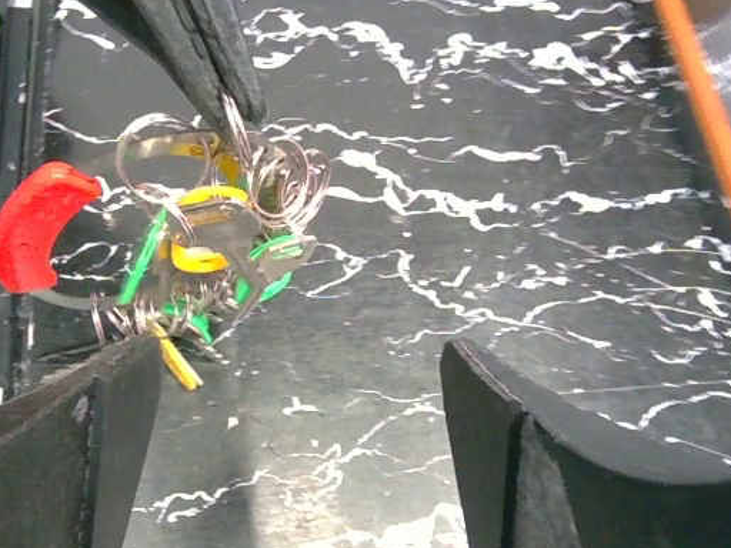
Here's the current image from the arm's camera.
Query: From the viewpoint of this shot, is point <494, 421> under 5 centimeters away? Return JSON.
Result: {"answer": false}
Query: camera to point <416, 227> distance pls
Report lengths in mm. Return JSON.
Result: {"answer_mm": 380}
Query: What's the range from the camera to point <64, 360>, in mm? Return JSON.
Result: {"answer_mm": 296}
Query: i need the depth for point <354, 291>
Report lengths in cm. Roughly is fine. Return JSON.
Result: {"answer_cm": 35}
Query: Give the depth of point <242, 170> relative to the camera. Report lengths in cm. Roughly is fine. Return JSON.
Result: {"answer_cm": 15}
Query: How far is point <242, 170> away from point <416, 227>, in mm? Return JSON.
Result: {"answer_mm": 236}
